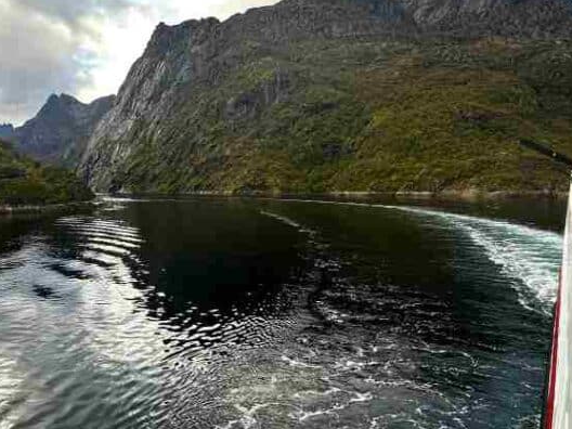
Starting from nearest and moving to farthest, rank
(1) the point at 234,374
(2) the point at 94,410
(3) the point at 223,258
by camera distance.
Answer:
(2) the point at 94,410 < (1) the point at 234,374 < (3) the point at 223,258

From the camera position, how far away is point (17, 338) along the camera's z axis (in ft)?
80.6

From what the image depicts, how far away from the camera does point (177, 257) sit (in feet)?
158

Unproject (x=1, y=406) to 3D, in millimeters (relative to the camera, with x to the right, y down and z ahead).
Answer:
(-10444, 7061, 17517)

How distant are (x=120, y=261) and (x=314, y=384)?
31.3 m

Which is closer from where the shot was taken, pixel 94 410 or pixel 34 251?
pixel 94 410

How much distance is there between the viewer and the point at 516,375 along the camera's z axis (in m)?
21.2

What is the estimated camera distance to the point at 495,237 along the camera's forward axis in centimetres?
5791

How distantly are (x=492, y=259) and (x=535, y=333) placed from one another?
63.6 ft

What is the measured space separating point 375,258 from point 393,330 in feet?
65.0

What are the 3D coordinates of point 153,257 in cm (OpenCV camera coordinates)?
(-1311, 424, 4840)

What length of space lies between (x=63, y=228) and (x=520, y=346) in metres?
67.2

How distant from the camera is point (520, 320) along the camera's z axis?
92.8 ft

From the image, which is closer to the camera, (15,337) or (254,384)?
(254,384)

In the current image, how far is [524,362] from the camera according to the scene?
22590mm

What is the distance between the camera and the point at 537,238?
56.7 metres

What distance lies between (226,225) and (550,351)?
54.7 metres

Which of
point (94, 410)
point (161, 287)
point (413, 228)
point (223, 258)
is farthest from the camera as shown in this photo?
point (413, 228)

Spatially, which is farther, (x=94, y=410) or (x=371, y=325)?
(x=371, y=325)

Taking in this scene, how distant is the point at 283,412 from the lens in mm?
17838

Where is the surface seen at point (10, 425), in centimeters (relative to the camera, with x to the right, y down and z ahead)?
(-944, 721, 1634)

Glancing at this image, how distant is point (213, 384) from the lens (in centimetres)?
2002

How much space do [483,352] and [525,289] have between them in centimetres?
1297
